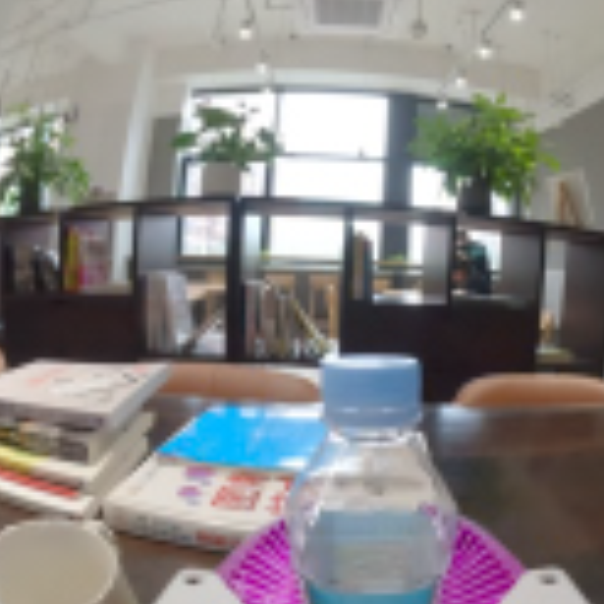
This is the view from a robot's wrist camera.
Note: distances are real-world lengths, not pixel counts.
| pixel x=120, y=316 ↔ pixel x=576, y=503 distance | 1.55 m |
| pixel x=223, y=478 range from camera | 0.35 m |
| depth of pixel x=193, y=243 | 6.17 m |
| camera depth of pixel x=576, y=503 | 0.33 m |
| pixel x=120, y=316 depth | 1.53 m |
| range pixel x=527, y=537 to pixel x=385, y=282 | 5.46 m |
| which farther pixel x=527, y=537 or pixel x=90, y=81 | pixel x=90, y=81 |
